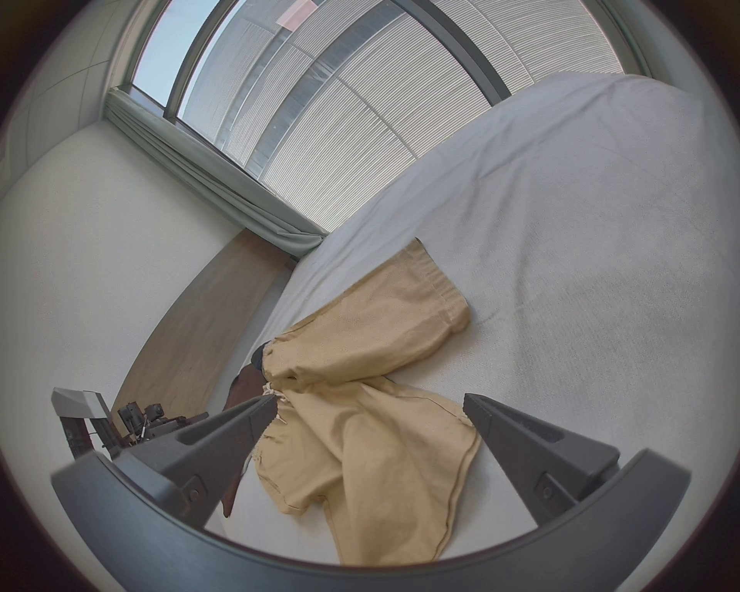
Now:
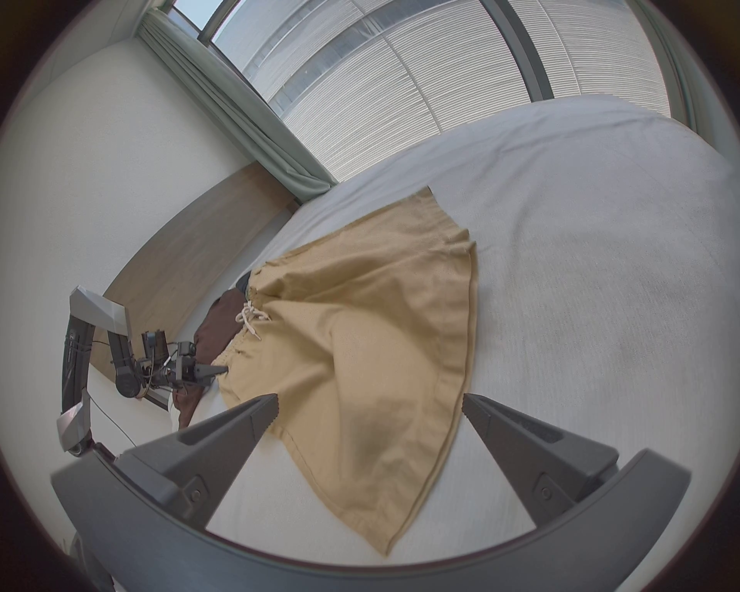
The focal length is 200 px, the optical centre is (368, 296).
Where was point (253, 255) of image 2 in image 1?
[262, 322]
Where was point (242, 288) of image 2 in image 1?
[258, 365]
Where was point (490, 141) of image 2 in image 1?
[464, 166]
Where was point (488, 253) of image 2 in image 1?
[493, 322]
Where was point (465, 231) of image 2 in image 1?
[467, 309]
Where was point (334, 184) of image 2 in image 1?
[325, 235]
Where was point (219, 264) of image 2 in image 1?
[231, 337]
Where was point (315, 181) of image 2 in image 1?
[305, 236]
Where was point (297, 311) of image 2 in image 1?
[316, 404]
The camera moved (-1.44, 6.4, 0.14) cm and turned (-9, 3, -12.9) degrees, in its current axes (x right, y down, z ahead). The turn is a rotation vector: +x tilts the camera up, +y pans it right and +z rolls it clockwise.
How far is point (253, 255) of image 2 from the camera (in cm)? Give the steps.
Match in image 1: (262, 322)
Lens distortion: too large to triangulate
Estimated depth ≈ 105.4 cm
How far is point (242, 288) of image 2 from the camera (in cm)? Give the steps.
Match in image 1: (258, 365)
Lens distortion: too large to triangulate
Estimated depth ≈ 54.0 cm
